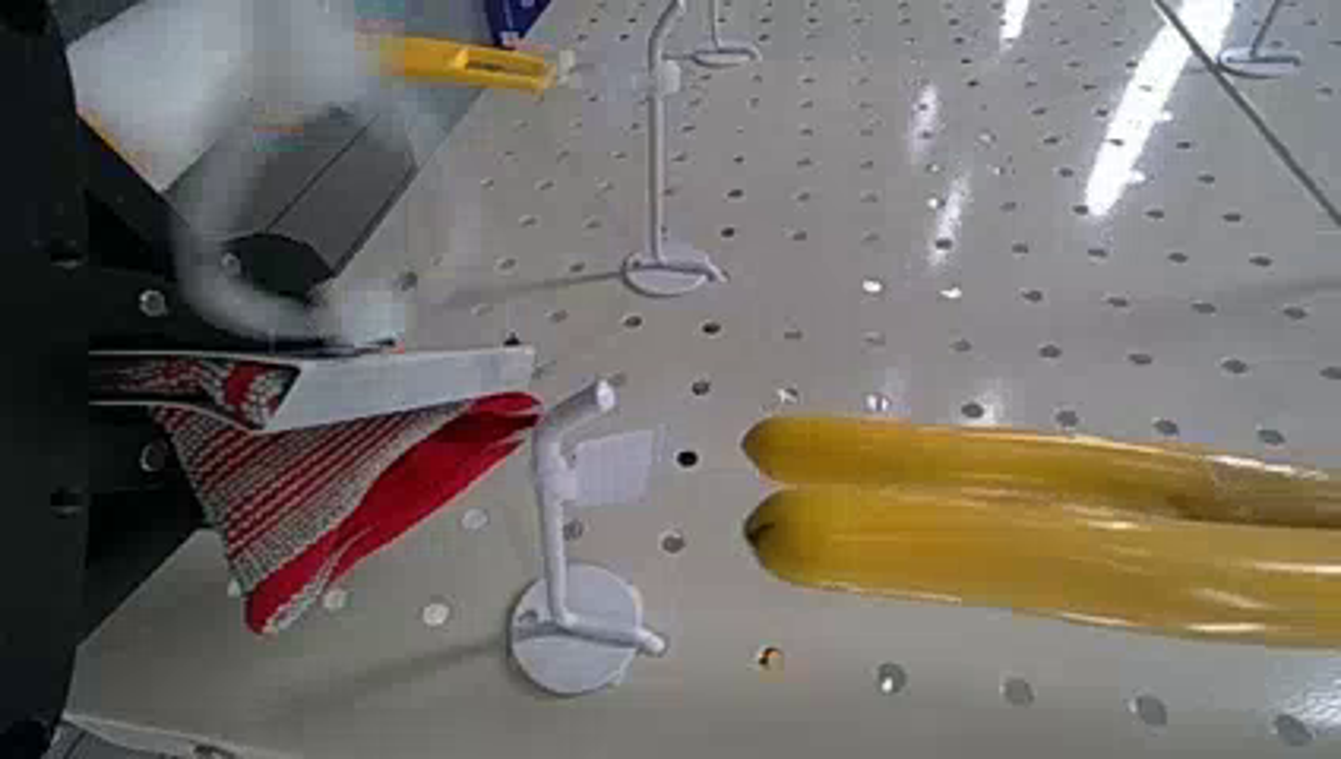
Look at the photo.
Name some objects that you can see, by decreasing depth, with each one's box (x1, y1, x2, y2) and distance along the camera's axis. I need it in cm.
- white hook: [689, 0, 762, 70], 40.2 cm
- white hook: [1218, 0, 1303, 79], 35.9 cm
- white hook: [620, 0, 724, 297], 26.8 cm
- white hook: [512, 380, 667, 693], 16.9 cm
- yellow plastic tube: [743, 417, 1341, 528], 10.6 cm
- yellow plastic tube: [746, 487, 1341, 648], 7.2 cm

